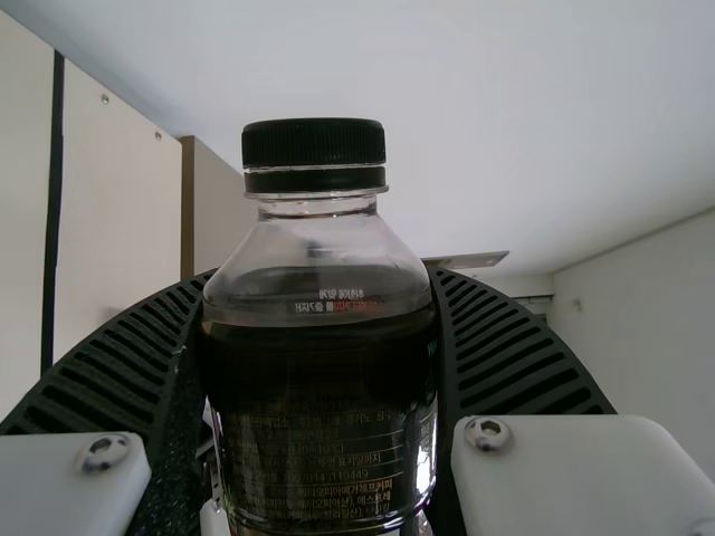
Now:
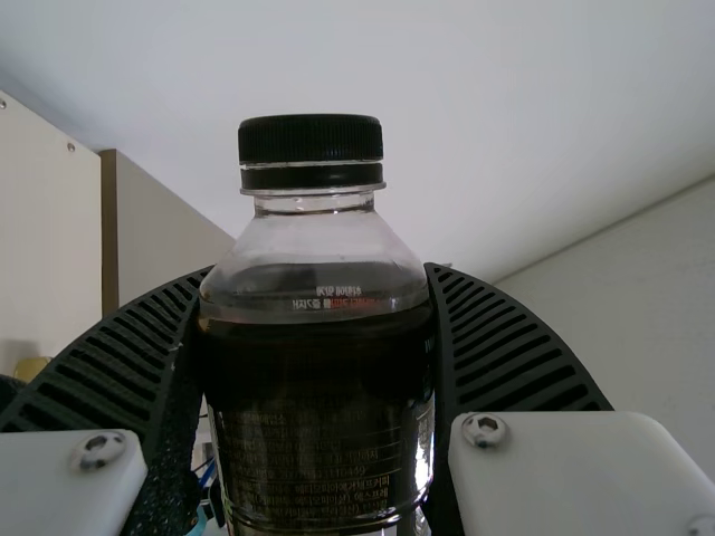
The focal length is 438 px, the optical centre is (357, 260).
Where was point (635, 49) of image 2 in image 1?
out of view
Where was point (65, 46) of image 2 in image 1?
[160, 47]
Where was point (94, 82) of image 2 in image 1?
[181, 77]
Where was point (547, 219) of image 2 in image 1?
[610, 212]
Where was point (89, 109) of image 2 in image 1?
[175, 102]
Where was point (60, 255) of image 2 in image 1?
[147, 233]
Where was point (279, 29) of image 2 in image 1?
[351, 29]
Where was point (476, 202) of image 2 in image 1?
[535, 194]
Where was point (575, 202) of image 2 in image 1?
[641, 196]
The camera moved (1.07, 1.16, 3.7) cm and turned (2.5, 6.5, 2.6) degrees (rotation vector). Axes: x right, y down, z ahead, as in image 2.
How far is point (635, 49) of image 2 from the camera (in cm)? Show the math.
In image 1: out of view, so can't triangulate
Depth by eye ~ 67.5 cm
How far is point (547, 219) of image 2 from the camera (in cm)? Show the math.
In image 1: (610, 212)
Lens distortion: small
Without the rotation = (610, 212) rotated by (-2.5, -6.5, -2.6) degrees = (545, 224)
Shift in y = 224 - 219 = 5 px, too small to triangulate
Depth by eye ~ 125.9 cm
